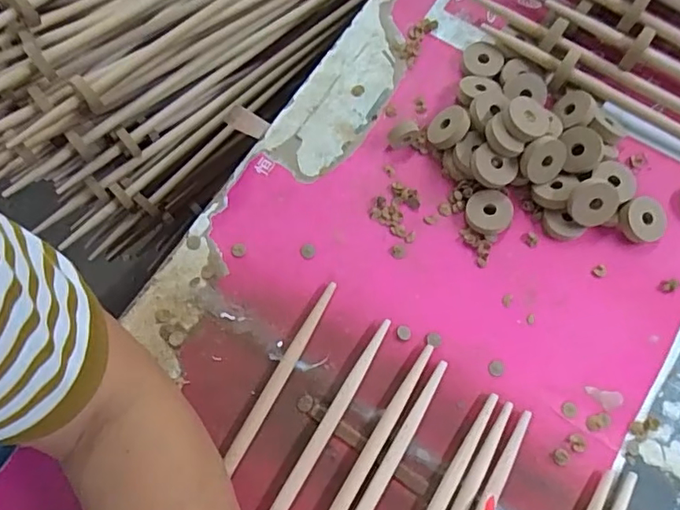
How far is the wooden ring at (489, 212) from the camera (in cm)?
41.3
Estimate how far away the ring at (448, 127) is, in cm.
42.3
